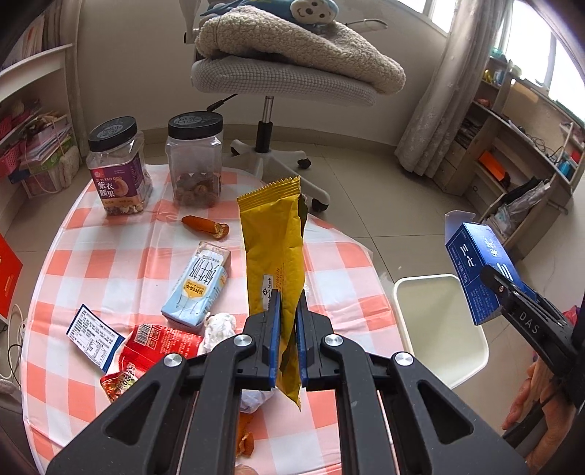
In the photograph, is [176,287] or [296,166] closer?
[176,287]

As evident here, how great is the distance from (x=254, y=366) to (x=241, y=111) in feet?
4.200

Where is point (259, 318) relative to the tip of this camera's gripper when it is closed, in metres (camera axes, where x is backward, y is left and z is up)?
(0.037, 0.012, 0.001)

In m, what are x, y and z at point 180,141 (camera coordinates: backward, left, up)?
(-0.295, 0.165, 0.156)

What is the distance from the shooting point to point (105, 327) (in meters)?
0.203

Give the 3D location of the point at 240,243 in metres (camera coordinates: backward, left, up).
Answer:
(-0.359, 0.077, -0.003)

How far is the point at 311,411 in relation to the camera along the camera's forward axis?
21.2 cm

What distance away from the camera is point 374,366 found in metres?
0.067

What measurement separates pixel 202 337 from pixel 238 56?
51.1 cm

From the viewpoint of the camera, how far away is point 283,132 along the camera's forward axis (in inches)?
47.40

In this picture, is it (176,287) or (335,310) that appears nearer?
(176,287)

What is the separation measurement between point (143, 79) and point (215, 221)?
1.057 meters

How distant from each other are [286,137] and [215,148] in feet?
3.345

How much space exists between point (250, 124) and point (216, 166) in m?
0.939

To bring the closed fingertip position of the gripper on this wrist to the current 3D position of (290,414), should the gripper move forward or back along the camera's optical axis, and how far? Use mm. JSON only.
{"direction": "forward", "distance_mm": 76}

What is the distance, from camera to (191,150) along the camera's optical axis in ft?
1.020

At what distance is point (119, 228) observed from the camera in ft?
1.072

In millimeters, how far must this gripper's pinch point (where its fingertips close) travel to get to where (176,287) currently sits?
185

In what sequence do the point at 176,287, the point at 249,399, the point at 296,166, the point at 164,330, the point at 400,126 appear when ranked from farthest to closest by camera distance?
1. the point at 400,126
2. the point at 296,166
3. the point at 176,287
4. the point at 164,330
5. the point at 249,399

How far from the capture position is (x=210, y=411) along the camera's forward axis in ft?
0.139

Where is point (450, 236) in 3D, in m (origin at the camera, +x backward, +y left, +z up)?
(-0.216, -0.193, 0.006)

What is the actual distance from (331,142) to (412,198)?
0.602 metres

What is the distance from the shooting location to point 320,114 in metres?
1.162

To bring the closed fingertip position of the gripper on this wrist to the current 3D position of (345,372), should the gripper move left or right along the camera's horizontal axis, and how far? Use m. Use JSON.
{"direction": "right", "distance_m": 0.018}

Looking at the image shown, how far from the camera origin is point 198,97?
0.924 metres

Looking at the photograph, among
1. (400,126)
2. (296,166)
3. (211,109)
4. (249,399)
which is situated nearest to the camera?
(249,399)

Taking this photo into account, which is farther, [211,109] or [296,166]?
[296,166]
